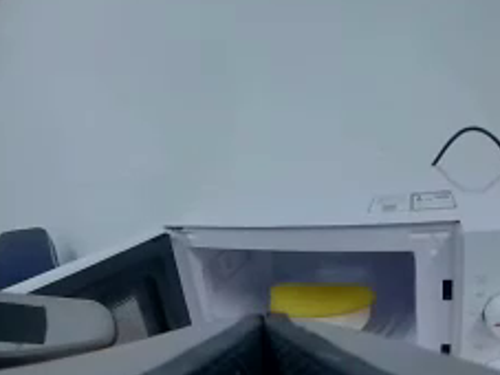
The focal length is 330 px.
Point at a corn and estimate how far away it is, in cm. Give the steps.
Pixel: (322, 298)
Opposite edges: (269, 301), (373, 301)
Apparent span = 373 - 269 = 104 px
True span ≈ 15.0 cm
Distance from the camera = focal length × true span / apparent span = 330 × 15.0 / 104 = 47.6 cm
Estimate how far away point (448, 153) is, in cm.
50.7
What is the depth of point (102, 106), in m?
1.191
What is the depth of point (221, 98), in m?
0.976
